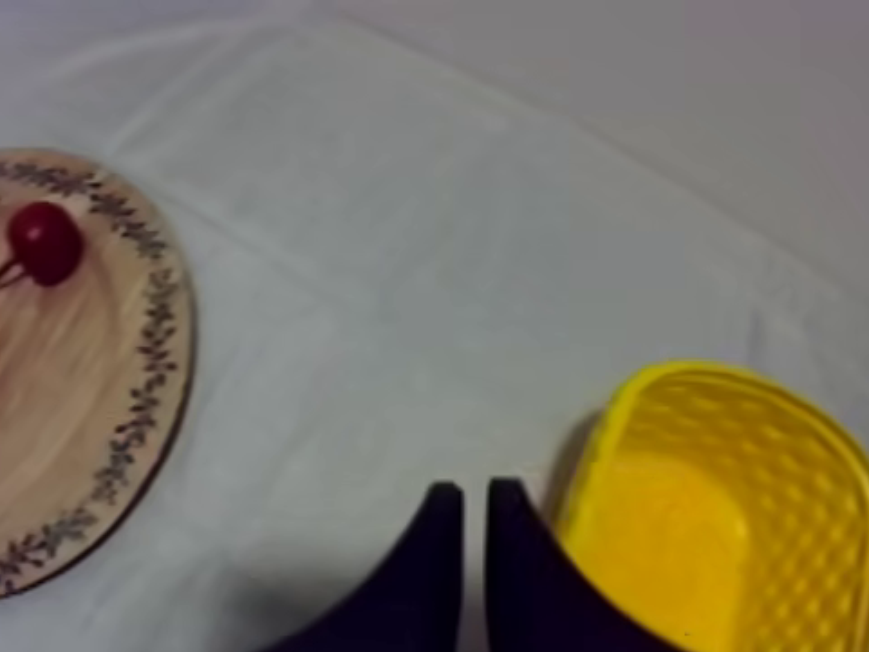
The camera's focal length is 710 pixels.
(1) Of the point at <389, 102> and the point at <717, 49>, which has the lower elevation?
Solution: The one that's lower is the point at <389, 102>.
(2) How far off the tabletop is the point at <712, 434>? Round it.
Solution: Measured up from the tabletop, the point at <712, 434> is at 0.04 m.
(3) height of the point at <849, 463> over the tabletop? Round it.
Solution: Measured up from the tabletop, the point at <849, 463> is at 0.09 m.
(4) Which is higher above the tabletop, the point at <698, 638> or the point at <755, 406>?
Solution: Of the point at <698, 638> and the point at <755, 406>, the point at <755, 406> is higher.
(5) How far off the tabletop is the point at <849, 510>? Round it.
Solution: The point at <849, 510> is 0.07 m above the tabletop.
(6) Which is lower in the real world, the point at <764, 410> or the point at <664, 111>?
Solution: Of the point at <764, 410> and the point at <664, 111>, the point at <664, 111> is lower.
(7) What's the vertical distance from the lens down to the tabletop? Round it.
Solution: The camera is 0.37 m above the tabletop.
